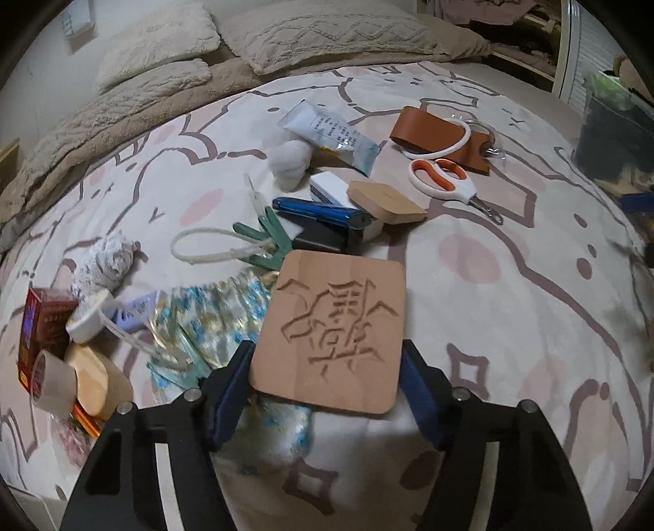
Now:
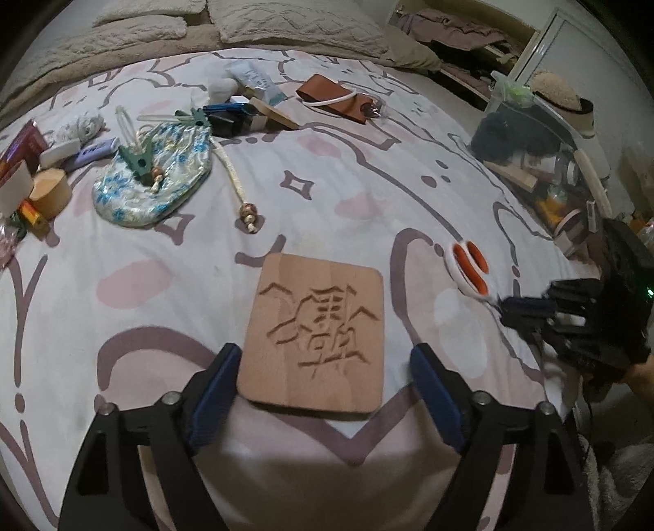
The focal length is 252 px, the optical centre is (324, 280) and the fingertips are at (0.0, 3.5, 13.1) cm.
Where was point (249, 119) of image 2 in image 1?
[359, 231]
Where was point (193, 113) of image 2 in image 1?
[263, 226]
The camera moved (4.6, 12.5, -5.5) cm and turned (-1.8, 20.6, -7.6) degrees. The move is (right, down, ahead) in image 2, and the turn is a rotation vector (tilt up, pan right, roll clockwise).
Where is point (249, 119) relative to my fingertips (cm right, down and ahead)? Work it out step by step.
Same point in image 1: (359, 231)
Lens distortion: too large to triangulate
Estimated depth ≈ 20.6 cm
Right of the camera ≈ -7.5 cm
Down from the camera ≈ -16.2 cm
Offset = (right, down, depth) - fingertips = (-7.5, -16.2, 20.6) - (0.0, 3.5, 13.1) = (-7.5, -19.7, 7.5) cm
Would the fingertips close on that exact spot? no
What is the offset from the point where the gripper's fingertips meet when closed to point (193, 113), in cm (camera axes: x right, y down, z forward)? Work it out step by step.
Same point in image 1: (263, 226)
Lens distortion: too large to triangulate
Estimated depth ≈ 18.6 cm
Right of the camera ≈ -13.2 cm
Down from the camera ≈ -16.8 cm
Offset = (right, down, depth) - fingertips = (-13.2, -16.8, 18.6) - (0.0, 3.5, 13.1) = (-13.2, -20.3, 5.5) cm
Would the fingertips close on that exact spot? no
